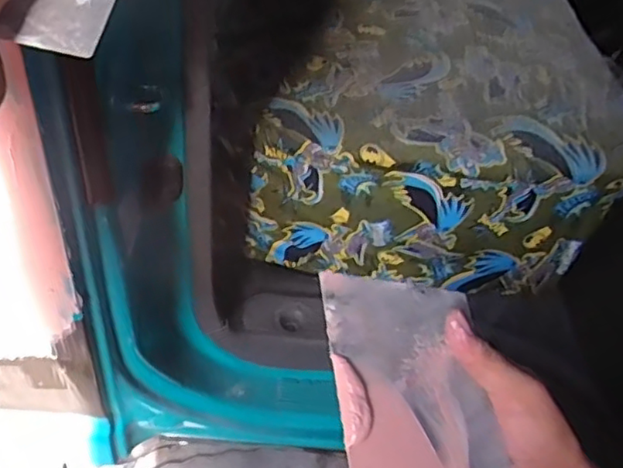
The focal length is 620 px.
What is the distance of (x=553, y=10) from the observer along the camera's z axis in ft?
3.042

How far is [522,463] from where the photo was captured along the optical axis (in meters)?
0.385

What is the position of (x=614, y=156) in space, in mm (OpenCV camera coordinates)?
(318, -82, 685)

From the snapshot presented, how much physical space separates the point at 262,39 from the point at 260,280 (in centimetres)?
30.6

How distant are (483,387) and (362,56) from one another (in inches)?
19.15

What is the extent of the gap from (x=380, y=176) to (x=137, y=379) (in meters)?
0.326

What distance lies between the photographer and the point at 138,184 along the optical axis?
1.569 ft

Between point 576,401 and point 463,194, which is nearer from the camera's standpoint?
point 463,194

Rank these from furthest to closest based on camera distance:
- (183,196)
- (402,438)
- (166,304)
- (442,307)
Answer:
1. (166,304)
2. (183,196)
3. (442,307)
4. (402,438)

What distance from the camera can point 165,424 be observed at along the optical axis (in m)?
0.657

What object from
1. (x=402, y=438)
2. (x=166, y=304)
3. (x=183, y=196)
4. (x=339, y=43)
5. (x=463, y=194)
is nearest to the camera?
(x=402, y=438)

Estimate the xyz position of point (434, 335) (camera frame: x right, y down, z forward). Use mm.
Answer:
(79, 65, 408)

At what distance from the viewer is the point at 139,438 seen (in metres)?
0.661

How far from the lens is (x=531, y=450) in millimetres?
378

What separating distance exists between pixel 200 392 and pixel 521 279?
412 mm

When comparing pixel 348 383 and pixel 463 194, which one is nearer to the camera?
pixel 348 383

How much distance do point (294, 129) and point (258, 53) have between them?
15.6 cm

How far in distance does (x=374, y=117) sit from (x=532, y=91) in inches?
7.88

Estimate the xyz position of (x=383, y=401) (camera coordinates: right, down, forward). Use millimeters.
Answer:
(42, 101, 376)

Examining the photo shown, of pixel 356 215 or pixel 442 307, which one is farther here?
pixel 356 215

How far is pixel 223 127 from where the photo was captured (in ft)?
2.082

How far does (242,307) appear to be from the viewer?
2.278 feet

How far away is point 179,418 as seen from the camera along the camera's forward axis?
2.163 ft
